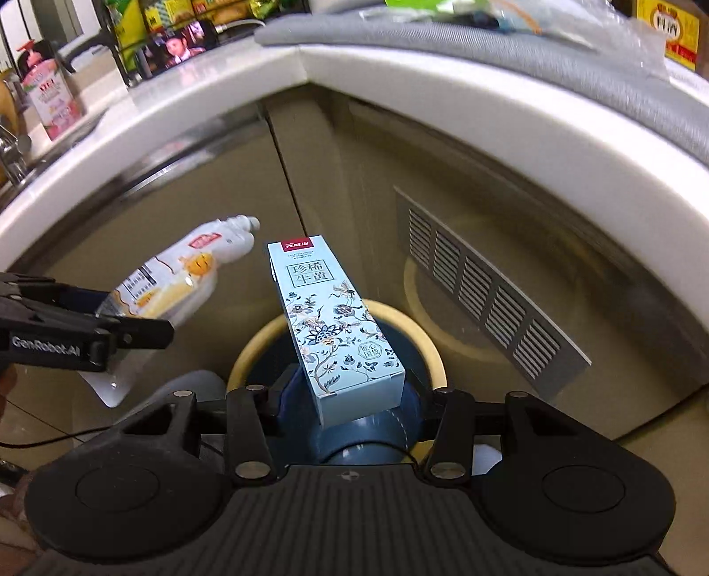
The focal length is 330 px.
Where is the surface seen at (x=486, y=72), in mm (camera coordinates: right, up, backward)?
(71, 119, -137)

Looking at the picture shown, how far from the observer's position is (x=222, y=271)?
39.3 cm

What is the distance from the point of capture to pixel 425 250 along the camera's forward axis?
31.9 cm

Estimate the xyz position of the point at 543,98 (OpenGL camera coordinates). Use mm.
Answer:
(86, 90, -113)

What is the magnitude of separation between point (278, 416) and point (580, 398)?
0.750 feet

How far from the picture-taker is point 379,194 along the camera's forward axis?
0.34 meters

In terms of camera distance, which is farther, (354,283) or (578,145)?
(354,283)

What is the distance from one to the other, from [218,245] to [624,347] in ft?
0.94

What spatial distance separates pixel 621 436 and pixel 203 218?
44.1 centimetres

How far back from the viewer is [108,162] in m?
0.22

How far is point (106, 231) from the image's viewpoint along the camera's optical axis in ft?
0.88

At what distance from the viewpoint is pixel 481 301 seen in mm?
275

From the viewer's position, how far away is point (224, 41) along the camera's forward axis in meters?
0.46

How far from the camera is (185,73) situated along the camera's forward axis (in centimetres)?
32.0

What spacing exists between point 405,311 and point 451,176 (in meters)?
0.27

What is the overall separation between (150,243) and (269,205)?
0.14m

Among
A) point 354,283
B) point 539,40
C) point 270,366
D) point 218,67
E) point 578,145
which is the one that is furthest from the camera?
point 354,283

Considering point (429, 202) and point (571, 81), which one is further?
point (429, 202)

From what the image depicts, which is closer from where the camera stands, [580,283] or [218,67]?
[580,283]

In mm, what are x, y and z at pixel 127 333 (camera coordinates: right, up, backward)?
(-120, -19, -147)

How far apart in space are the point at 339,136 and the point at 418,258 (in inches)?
6.39

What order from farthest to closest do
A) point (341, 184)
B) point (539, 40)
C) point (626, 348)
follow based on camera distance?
point (341, 184) > point (539, 40) > point (626, 348)

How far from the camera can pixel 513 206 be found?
183 mm
